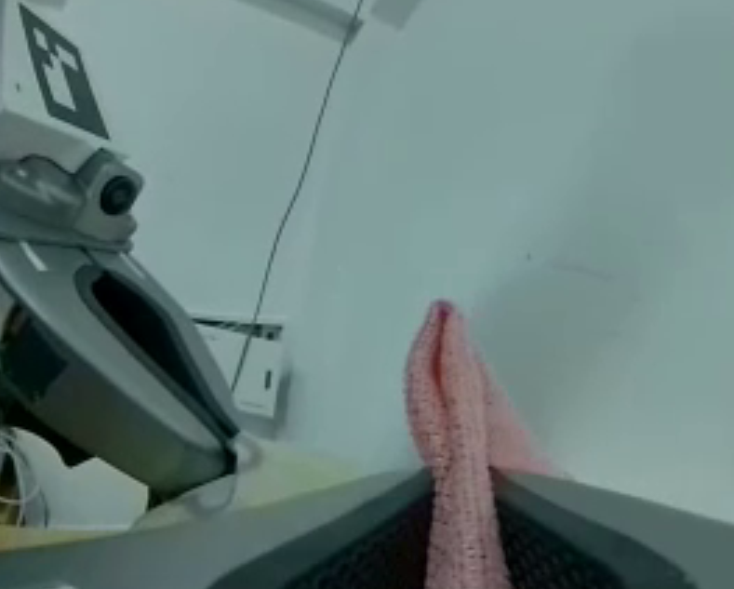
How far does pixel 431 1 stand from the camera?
84.1 cm

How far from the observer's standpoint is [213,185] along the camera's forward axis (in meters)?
0.965

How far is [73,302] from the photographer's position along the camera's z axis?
12.8 centimetres

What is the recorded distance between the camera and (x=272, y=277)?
1.088m

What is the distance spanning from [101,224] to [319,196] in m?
0.936

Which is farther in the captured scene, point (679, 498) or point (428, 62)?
point (428, 62)

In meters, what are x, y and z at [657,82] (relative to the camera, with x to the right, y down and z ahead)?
(0.329, -0.248, 0.376)

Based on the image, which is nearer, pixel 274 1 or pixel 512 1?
pixel 512 1

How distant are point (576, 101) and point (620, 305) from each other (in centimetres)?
28.6

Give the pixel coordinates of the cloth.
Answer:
[459, 484]

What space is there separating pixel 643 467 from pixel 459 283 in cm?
38.1

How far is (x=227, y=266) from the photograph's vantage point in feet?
3.390

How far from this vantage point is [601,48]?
447mm

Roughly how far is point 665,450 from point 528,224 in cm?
33.6

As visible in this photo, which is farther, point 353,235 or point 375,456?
point 353,235

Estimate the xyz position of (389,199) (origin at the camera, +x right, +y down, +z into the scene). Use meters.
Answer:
(0.044, -0.199, 0.869)

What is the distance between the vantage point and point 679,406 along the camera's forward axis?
1.115ft

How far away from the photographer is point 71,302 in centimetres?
12.7
